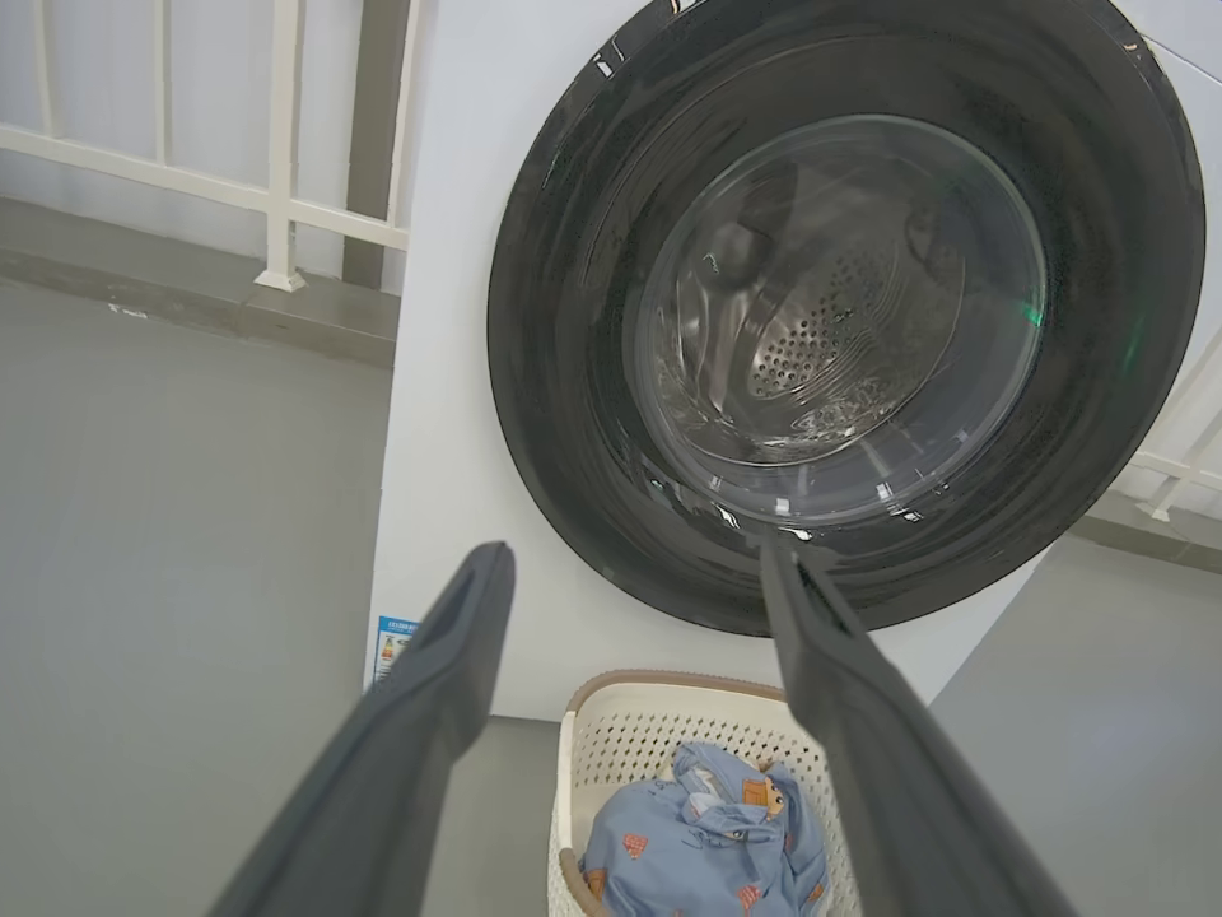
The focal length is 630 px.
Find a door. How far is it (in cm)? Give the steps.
Position in the image: (568, 319)
Endpoints: (488, 317), (1193, 317)
Size in the image = 1193 − 488 = 705 px
Real size ≈ 46.0 cm
Depth = focal length × real size ÷ size in the image = 630 × 46.0 ÷ 705 = 41.1 cm
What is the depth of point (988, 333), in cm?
47.3
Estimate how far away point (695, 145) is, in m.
0.367
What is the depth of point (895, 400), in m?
0.519
